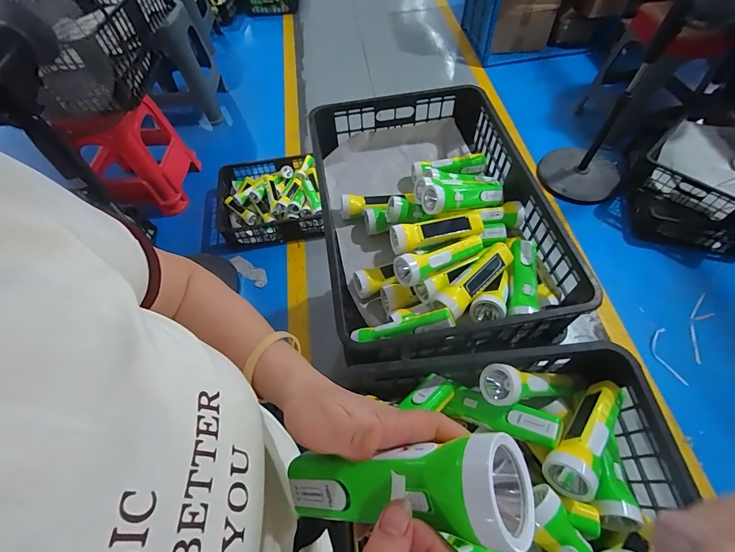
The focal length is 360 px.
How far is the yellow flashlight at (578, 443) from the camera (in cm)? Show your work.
Endpoints: (601, 381), (569, 498)
Actual span: about 15.4 cm
Apparent span = sqrt((601 - 569)^2 + (498 - 381)^2) = 121 px
Distance = focal length * actual span / apparent span = 360 * 15.4 / 121 = 45.8 cm
